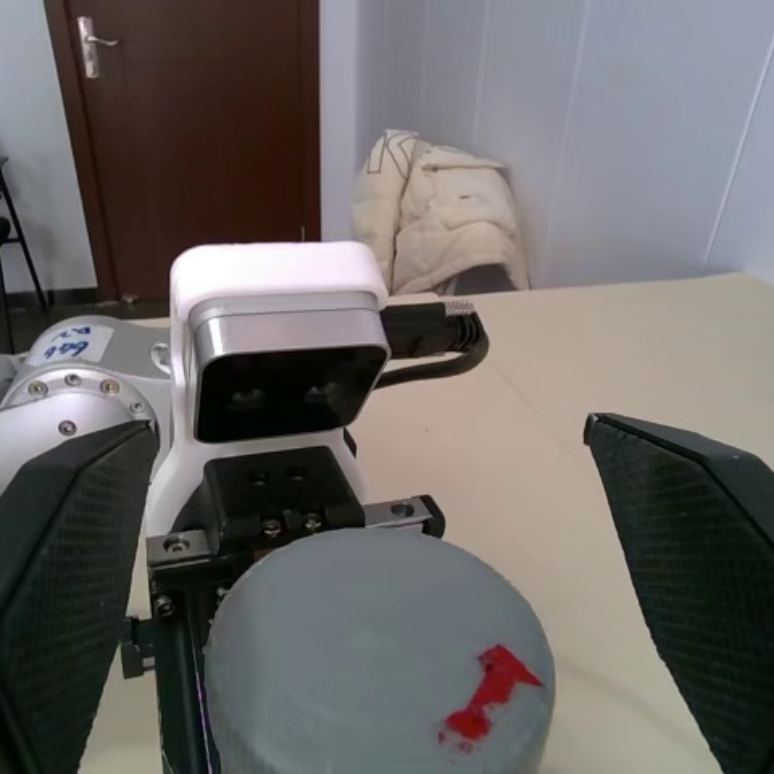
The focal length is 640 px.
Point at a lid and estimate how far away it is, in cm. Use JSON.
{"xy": [376, 644], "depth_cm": 8.1}
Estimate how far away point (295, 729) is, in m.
0.071
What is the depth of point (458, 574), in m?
0.092
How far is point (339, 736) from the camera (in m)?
0.070
